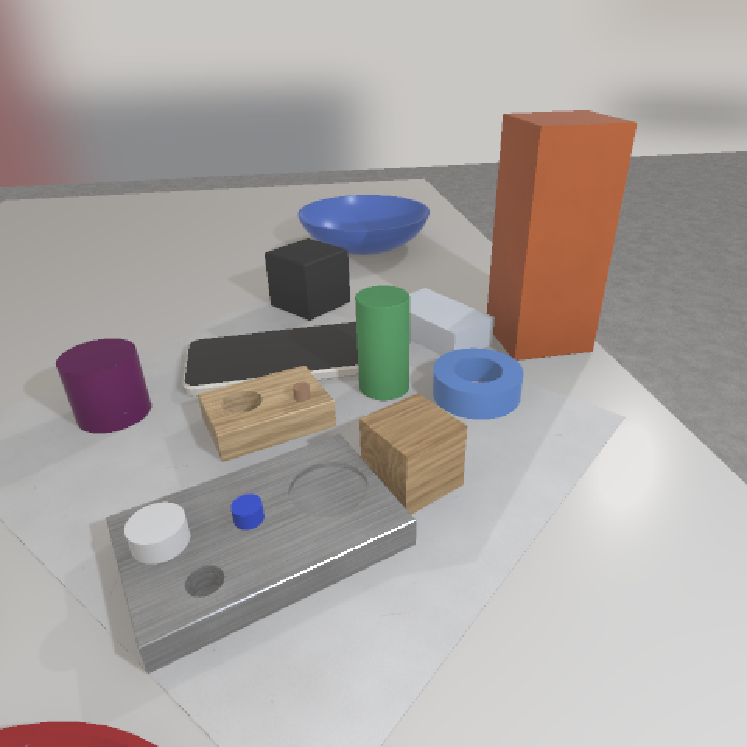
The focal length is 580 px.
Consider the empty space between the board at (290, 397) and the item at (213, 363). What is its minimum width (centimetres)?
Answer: 0.8
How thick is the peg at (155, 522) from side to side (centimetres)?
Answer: 2.5
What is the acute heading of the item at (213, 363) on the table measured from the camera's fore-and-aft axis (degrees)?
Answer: 79
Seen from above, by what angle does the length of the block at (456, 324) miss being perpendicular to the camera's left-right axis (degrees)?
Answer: 38
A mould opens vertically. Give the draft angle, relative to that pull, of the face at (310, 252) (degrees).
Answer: 89
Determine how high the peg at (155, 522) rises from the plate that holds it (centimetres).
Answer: 1.2
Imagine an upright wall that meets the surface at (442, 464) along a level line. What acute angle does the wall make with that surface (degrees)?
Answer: 0
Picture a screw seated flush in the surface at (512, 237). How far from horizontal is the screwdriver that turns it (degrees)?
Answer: 0
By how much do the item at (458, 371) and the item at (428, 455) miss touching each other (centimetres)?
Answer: 4.2
